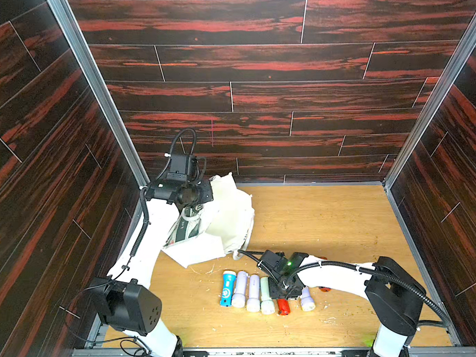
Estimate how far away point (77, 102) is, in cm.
78.9
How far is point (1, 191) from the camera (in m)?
0.552
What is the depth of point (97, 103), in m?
0.898
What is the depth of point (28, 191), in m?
0.619
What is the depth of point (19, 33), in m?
0.593
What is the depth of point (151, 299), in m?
0.464
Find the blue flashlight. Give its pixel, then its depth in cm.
(228, 280), 88.4 cm
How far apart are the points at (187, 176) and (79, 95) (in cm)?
52.8
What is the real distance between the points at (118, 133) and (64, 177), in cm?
33.2
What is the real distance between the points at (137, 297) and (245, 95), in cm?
73.6
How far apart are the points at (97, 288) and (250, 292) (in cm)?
52.4
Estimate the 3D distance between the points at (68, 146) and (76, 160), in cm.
4.9
